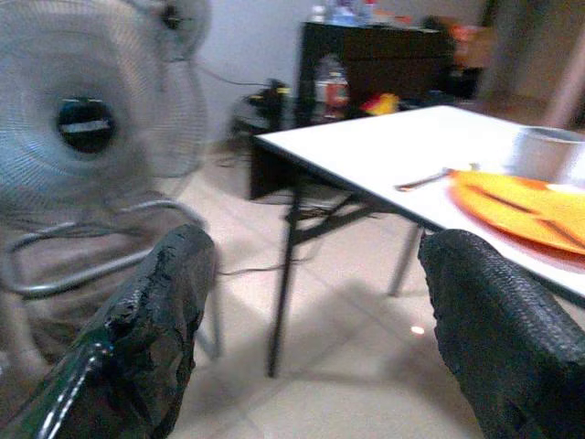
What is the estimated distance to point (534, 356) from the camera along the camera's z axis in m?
0.06

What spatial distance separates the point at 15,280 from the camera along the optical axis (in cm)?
73.0

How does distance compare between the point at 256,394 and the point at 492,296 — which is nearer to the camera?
the point at 492,296

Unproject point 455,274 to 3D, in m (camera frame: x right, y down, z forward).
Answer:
(0.035, 0.012, 0.078)

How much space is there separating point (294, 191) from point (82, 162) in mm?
396

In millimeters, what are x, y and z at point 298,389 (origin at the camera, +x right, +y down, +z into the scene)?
(24, 448, 960)

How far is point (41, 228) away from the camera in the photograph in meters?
0.86

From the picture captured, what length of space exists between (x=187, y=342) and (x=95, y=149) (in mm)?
687

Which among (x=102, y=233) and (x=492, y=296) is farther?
(x=102, y=233)

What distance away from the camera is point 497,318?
0.07 metres

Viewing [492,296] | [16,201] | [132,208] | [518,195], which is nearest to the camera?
[492,296]

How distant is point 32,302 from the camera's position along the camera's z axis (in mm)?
683

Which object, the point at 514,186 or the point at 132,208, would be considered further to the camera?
the point at 132,208

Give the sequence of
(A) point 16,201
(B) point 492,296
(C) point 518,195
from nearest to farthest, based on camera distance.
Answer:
(B) point 492,296, (C) point 518,195, (A) point 16,201

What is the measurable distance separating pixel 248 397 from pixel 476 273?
0.99 metres

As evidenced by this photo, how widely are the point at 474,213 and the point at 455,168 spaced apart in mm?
146

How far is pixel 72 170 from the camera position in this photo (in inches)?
27.11

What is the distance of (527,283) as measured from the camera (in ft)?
0.21

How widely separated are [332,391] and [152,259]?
0.99 m

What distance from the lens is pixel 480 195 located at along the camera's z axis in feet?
1.60

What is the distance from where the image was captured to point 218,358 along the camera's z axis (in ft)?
3.43

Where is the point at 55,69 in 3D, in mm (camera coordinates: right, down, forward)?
(-395, -247, 626)

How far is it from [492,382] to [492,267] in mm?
22
